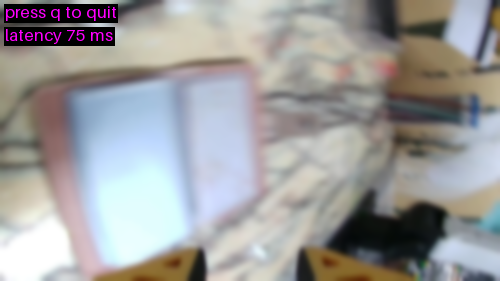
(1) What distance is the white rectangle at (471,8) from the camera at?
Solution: 0.192 m
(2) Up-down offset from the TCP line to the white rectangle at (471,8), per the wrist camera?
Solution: up: 0.074 m
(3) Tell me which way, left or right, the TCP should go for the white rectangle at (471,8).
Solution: right
